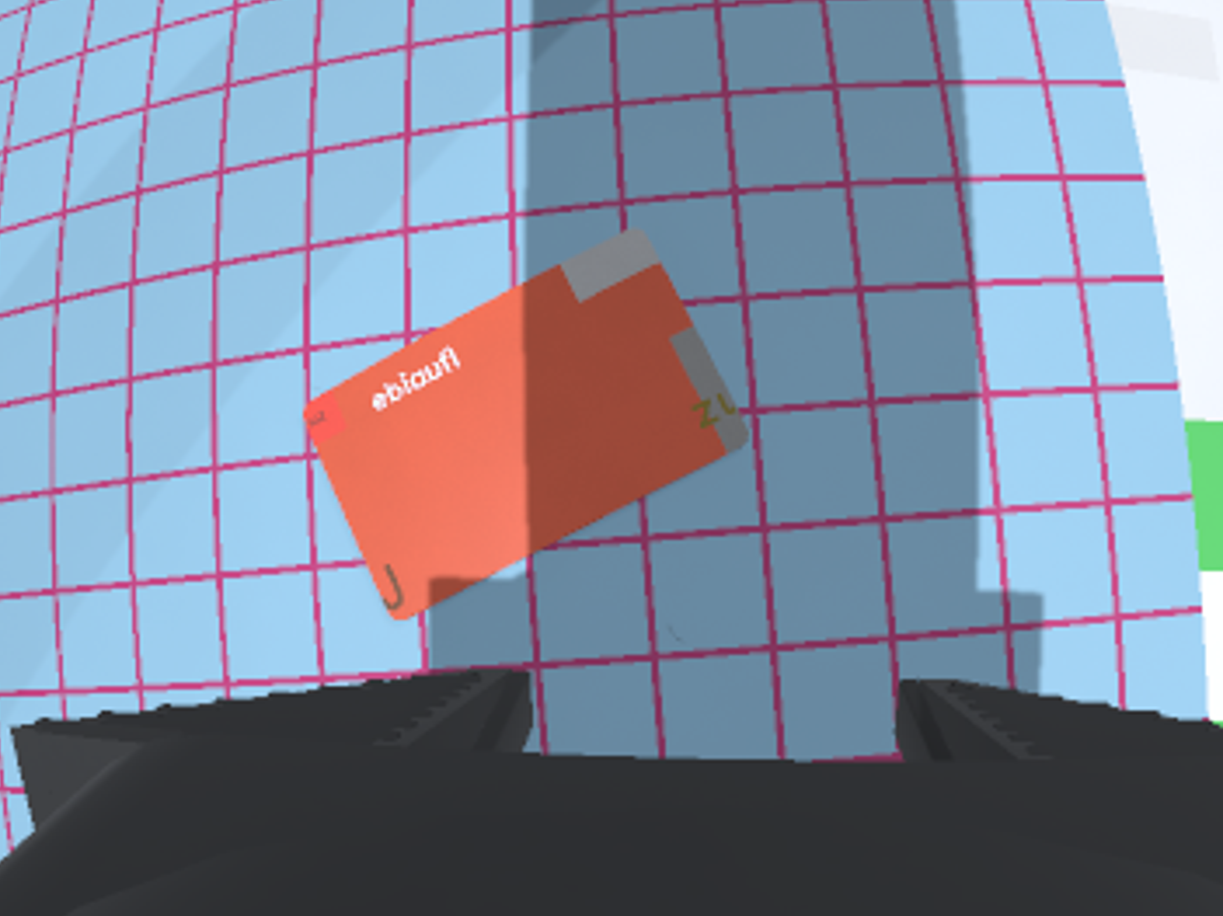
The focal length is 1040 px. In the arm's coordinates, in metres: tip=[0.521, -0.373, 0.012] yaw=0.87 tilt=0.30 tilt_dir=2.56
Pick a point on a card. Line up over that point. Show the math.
Card: at (520, 423)
Where the gripper would land: (732, 659)
Error right in the picture: about -0.046 m
Error up in the picture: about 0.048 m
Picture right, in the arm's axes = (cos(yaw), sin(yaw)) = (cos(0.87), sin(0.87)) = (0.645, 0.764)
Picture up, in the arm's axes = (-sin(yaw), cos(yaw)) = (-0.764, 0.645)
Move = error right * picture right + error up * picture up = -0.046 * (0.645, 0.764) + 0.048 * (-0.764, 0.645) = (-0.066, -0.004) m
New position = tip + move = (0.521, -0.373) + (-0.066, -0.004) = (0.455, -0.377) m
Distance to move = sqrt((-0.066)^2 + (-0.004)^2) = 0.066 m
Lined up already (within 0.02 m)? 0.066 >= 0.02, so no
